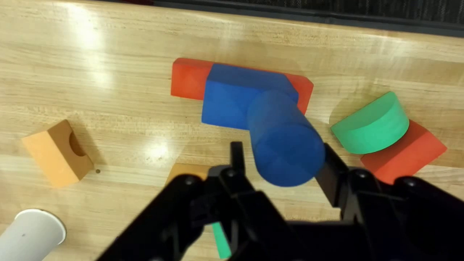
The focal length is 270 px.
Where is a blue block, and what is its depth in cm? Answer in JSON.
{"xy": [236, 83], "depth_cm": 20.9}
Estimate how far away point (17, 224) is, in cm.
38.6
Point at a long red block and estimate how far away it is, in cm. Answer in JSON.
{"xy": [395, 162], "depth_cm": 30.7}
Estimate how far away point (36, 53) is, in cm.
31.4
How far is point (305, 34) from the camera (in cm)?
29.3
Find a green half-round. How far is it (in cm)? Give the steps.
Location: (374, 127)
Opposite edges: (361, 108), (385, 148)
Size in the image = √((385 - 361)² + (148 - 108)²) = 47 px
Physical size ≈ 5.2 cm
Distance = focal length · physical size / size in the image = 270 · 5.2 / 47 = 29.9 cm
